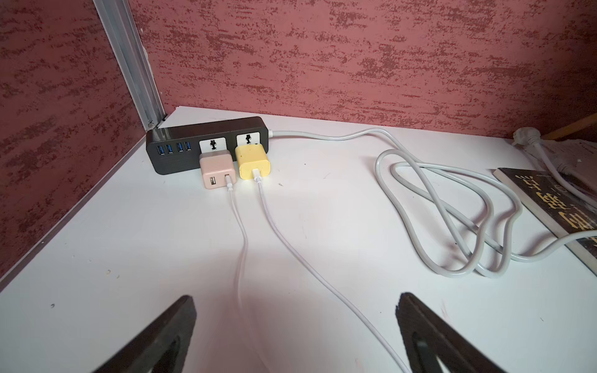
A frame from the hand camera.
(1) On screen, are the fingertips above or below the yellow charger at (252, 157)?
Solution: below
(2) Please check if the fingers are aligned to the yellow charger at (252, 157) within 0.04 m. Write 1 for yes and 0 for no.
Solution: 0
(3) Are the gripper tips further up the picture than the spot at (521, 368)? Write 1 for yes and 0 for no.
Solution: 1
